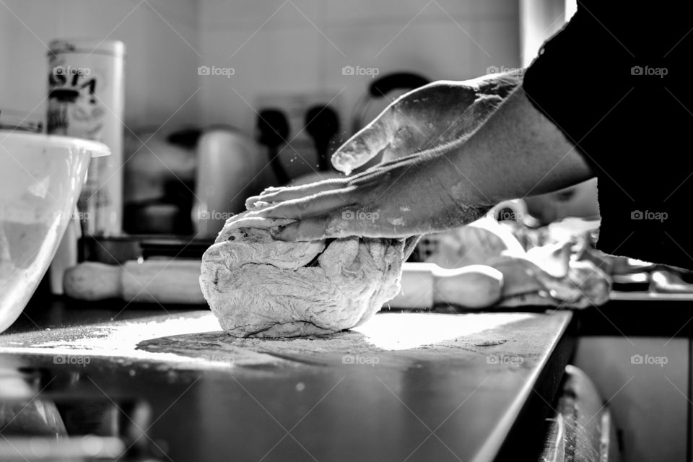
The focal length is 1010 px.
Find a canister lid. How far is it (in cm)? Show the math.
Location: (86, 46)
Edge pixels: (48, 45), (124, 48)
Size in pixels = √((124 − 48)² + (48 − 45)²) = 76 px
Physical size ≈ 9.0 cm
Distance = focal length × physical size / size in pixels = 1010 × 9.0 / 76 = 119.6 cm
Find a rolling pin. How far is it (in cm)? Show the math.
Location: (189, 292)
Edge pixels: (63, 281), (499, 285)
Size in pixels = √((499 − 63)² + (285 − 281)²) = 436 px
Physical size ≈ 45.8 cm
Distance = focal length × physical size / size in pixels = 1010 × 45.8 / 436 = 106.1 cm
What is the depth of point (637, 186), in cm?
68.6
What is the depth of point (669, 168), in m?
0.68
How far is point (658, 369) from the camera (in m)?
1.08
